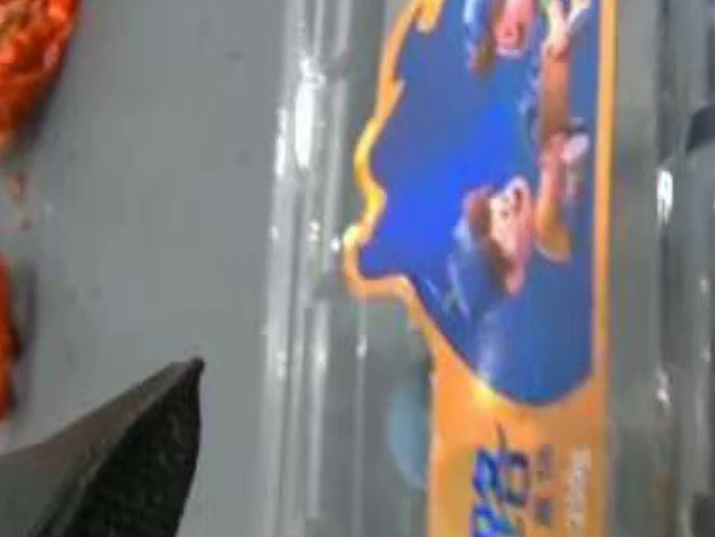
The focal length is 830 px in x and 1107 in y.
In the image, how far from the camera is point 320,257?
8.15 inches

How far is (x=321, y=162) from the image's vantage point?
21.5 centimetres

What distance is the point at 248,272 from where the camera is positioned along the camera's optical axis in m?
0.23

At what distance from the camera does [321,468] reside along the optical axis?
19.2 cm

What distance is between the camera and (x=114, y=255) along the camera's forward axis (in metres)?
0.28

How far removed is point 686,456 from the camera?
126 millimetres

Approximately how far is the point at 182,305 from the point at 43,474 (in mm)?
155

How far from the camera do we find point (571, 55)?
135 millimetres

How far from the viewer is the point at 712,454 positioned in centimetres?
12.4

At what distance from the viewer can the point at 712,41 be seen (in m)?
0.14

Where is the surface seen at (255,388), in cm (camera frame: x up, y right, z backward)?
(-2.3, -2.5, -21.7)

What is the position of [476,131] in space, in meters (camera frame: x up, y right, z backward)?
(0.018, 0.021, -0.145)

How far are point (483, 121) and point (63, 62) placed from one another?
8.71 inches

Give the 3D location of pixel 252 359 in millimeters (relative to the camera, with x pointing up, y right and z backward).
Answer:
(-18, -26, -221)
